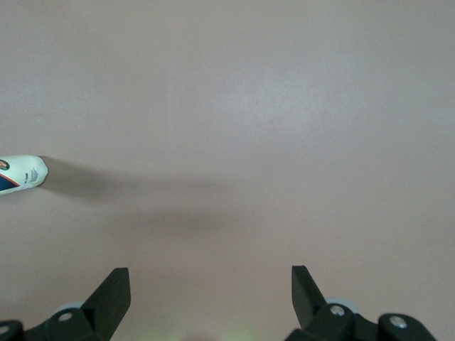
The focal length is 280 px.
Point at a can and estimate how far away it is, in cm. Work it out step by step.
Location: (20, 174)
Edge pixels: (22, 155), (24, 189)
Apparent size = √((24 - 22)² + (189 - 155)²) = 34 px
Actual size ≈ 7.1 cm
Depth = focal length · actual size / apparent size = 280 · 7.1 / 34 = 58.5 cm
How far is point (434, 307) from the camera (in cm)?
64.2
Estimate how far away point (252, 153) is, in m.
0.604
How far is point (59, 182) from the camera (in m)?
0.619
